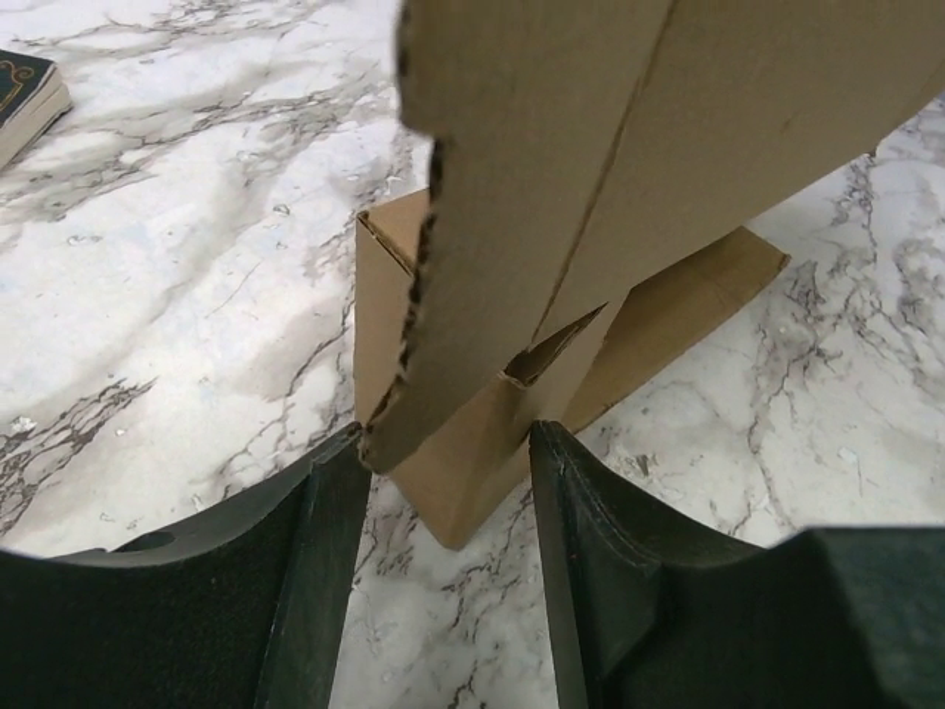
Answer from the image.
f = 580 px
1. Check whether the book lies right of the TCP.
No
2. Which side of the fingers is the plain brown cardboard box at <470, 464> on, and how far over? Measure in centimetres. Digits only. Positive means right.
+0.5
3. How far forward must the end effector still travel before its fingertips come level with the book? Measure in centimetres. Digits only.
18.1
